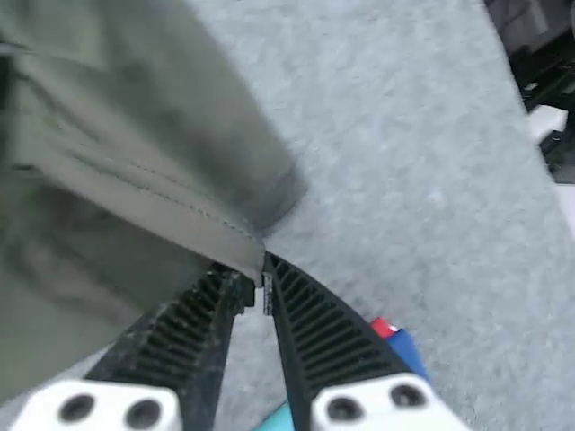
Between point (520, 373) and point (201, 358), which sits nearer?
point (201, 358)

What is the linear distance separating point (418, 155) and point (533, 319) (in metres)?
0.19

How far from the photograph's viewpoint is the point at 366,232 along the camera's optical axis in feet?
1.00

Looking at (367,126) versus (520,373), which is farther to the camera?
(520,373)

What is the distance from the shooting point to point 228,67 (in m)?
0.26

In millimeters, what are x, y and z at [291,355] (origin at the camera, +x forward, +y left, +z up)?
(93, -2, -33)

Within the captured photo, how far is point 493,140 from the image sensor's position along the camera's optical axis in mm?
336

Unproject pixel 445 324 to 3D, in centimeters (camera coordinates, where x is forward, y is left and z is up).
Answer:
(33.7, -13.4, -9.4)

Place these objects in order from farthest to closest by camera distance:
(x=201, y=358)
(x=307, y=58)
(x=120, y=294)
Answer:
(x=307, y=58) → (x=120, y=294) → (x=201, y=358)

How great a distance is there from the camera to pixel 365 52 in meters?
0.29

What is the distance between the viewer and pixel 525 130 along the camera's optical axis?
34.6 cm

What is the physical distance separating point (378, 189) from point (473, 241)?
0.328 ft

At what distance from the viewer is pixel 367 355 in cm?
9.0

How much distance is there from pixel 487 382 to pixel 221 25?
1.176 feet

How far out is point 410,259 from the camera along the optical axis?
32.1 centimetres

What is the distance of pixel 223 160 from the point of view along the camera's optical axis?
25.2 cm

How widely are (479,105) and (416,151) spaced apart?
0.07 m

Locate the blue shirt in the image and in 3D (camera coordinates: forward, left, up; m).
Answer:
(404,345), at (0.273, -0.082, -0.091)
